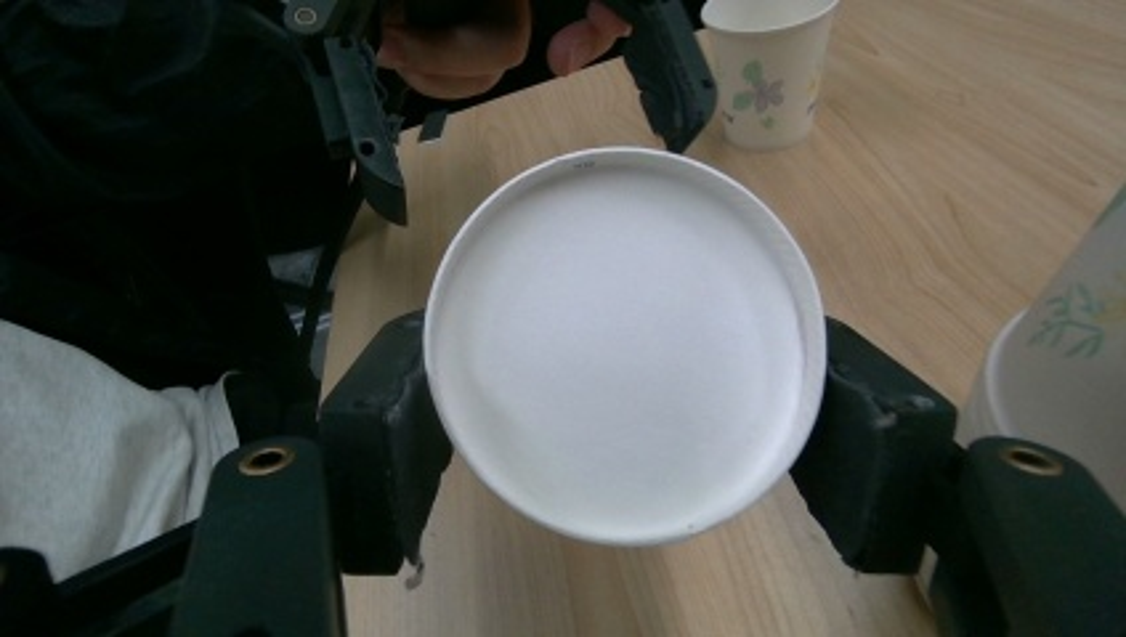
[request] The paper cup at (622, 338): how wide (millimeters)?
[reply] 51
[request] depth from camera for the paper cup at (622, 338)
Use millimeters.
[reply] 76
